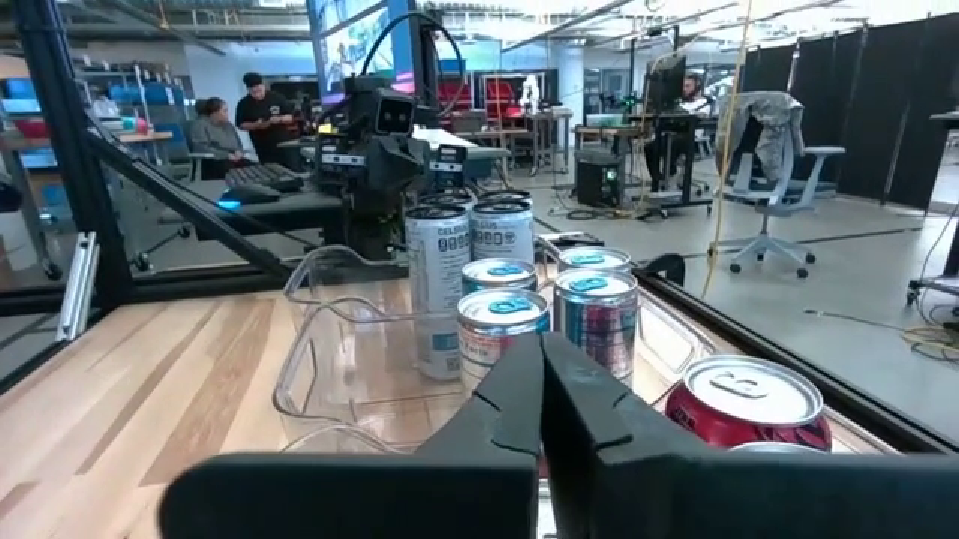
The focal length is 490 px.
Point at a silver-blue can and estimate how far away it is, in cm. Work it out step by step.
Pixel: (490, 271)
Opposite edges: (461, 276), (535, 273)
Size in the image = √((535 - 461)² + (276 - 273)²) = 74 px
Actual size ≈ 4.9 cm
Depth = focal length × actual size / size in the image = 490 × 4.9 / 74 = 32.4 cm
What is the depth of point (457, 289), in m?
0.437
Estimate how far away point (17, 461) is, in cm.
36.7
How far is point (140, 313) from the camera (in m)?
0.643
